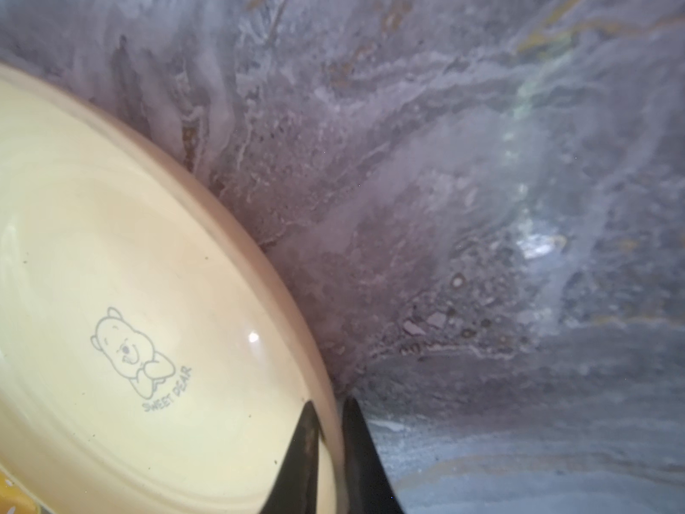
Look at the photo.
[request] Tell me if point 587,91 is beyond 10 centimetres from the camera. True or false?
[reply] false
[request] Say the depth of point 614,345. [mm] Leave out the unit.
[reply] 73
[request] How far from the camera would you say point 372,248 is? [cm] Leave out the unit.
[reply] 7.9
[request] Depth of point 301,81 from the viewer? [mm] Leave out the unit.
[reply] 68
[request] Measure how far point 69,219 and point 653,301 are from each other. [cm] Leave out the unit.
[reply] 17.1
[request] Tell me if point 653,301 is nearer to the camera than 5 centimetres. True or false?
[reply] false
